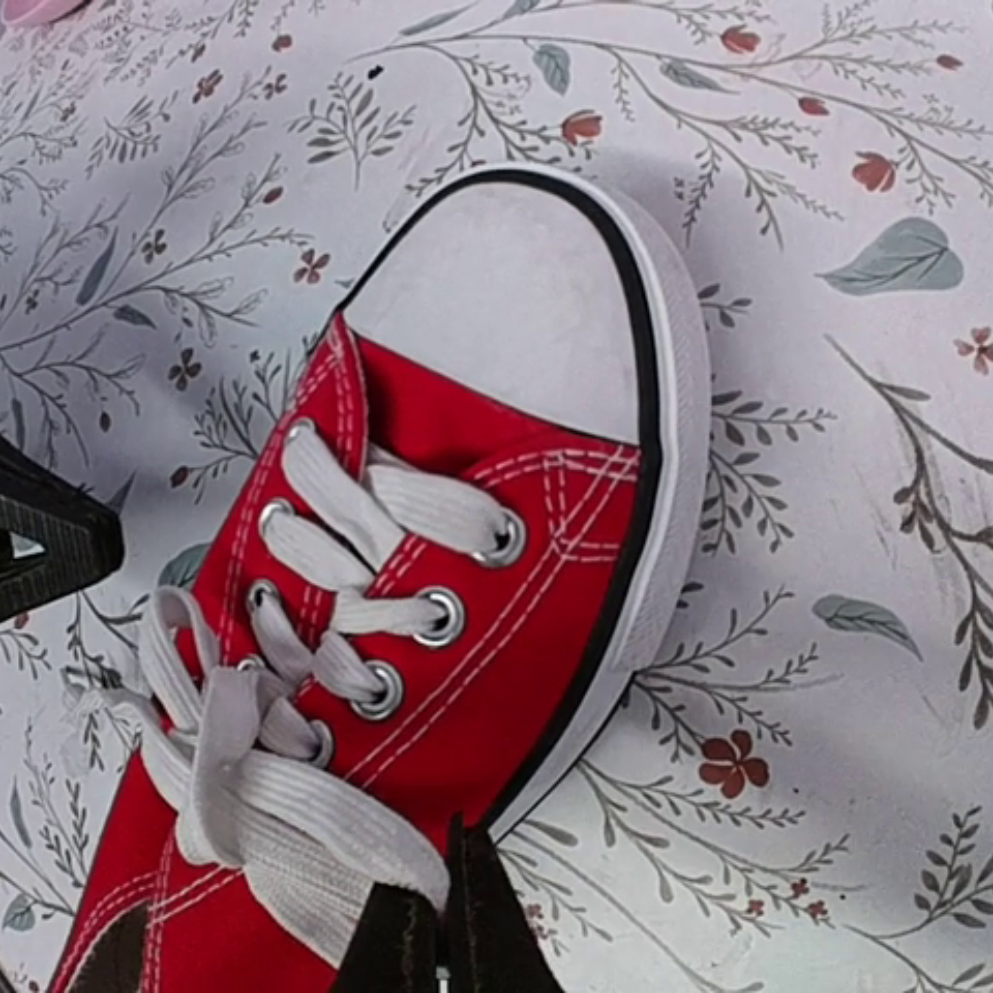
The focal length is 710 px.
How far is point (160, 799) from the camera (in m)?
0.13
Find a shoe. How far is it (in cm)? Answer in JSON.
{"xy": [433, 598], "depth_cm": 11.3}
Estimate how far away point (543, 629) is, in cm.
11.2
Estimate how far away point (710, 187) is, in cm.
15.0
